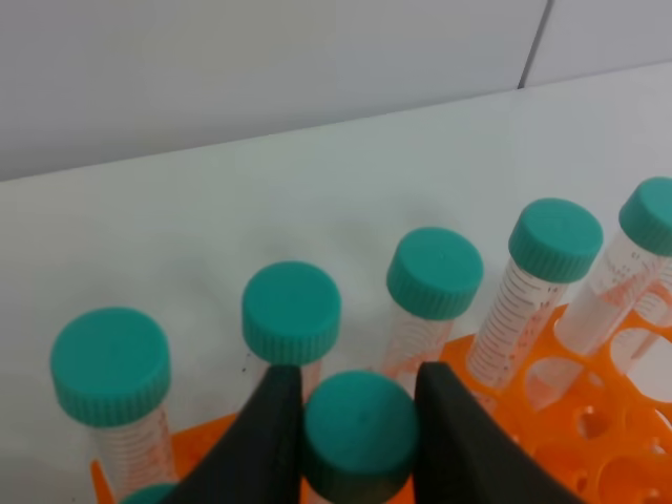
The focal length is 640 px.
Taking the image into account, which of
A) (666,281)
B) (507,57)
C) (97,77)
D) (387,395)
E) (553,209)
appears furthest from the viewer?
(507,57)

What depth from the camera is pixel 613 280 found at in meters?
0.20

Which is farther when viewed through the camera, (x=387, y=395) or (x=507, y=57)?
(x=507, y=57)

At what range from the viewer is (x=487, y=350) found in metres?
0.20

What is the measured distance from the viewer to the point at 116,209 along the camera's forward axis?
1.106 feet

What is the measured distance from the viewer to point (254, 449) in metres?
0.08

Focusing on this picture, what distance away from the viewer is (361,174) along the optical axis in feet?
1.26

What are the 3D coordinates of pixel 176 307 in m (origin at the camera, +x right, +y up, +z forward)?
(-0.073, -0.028, 0.298)

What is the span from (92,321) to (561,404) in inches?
6.75

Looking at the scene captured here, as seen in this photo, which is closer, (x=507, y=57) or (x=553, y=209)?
(x=553, y=209)

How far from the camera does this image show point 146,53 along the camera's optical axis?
0.34 m

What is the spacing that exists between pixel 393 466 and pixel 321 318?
0.158ft

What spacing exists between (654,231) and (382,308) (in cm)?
15.1

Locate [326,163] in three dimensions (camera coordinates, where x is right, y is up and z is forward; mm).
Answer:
(-5, 51, 386)

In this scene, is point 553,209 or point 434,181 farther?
point 434,181

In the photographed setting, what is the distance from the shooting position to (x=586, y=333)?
0.22 m

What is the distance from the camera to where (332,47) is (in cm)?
38.0

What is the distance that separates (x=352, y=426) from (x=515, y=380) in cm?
13.1

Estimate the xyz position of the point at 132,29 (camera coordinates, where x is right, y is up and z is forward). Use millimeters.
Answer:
(-101, 109, 323)

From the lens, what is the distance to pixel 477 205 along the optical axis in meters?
0.37

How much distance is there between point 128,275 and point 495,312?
0.18m

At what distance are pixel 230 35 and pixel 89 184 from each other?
0.363 feet

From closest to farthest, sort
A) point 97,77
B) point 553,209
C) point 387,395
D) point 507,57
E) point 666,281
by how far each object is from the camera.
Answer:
point 387,395 < point 553,209 < point 666,281 < point 97,77 < point 507,57
